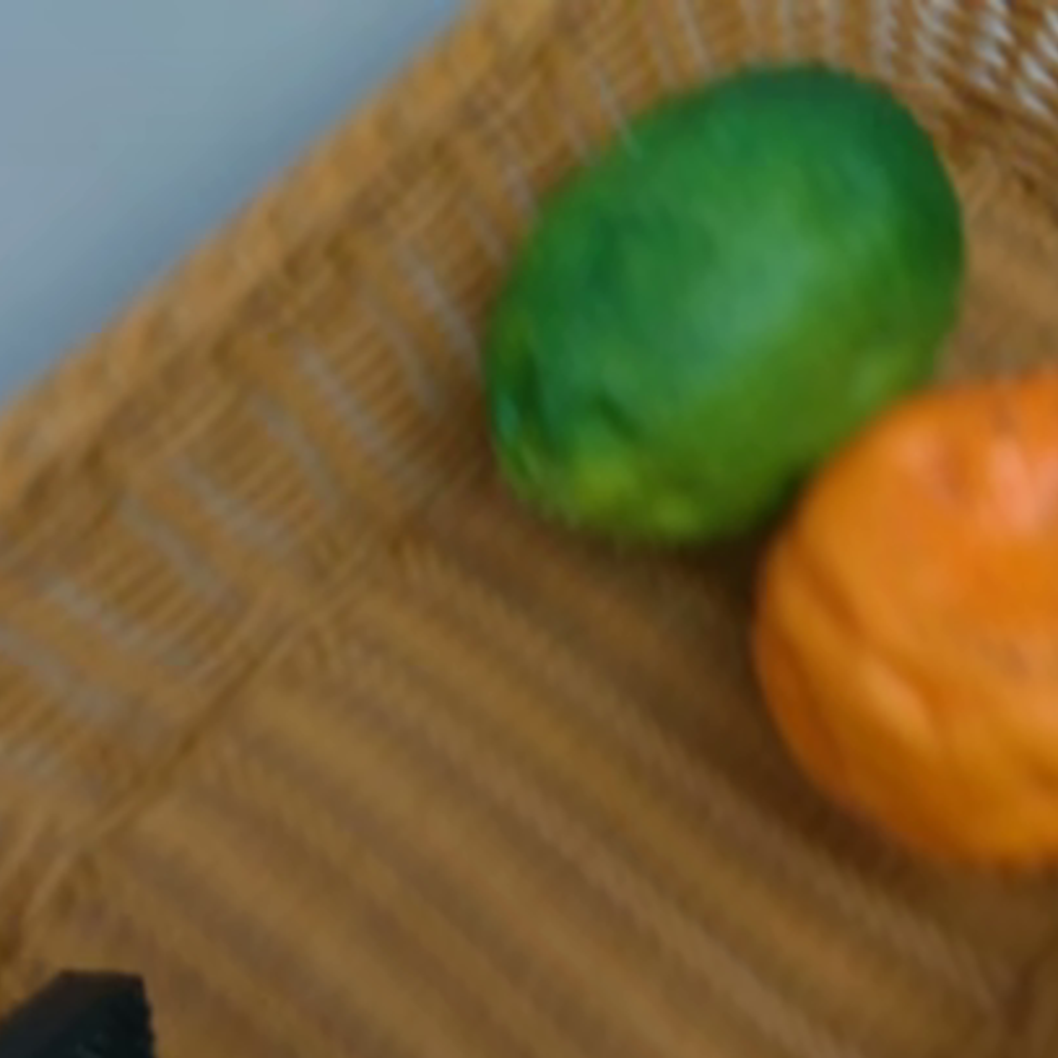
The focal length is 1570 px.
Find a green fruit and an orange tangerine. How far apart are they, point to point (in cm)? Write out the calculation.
Green fruit: at (721, 300), depth ≈ 21.2 cm
Orange tangerine: at (1028, 614), depth ≈ 20.2 cm
Difference across the image ≈ 5.7 cm
Depth difference = 21.2 − 20.2 = 1.0 cm
Distance = √(difference across the image² + depth difference²) = √(5.7² + 1.0²) = 5.8 cm
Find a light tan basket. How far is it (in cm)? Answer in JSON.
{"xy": [417, 859], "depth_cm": 24.8}
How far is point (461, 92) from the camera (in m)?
0.241
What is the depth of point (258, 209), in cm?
23.1
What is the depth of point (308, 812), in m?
0.251
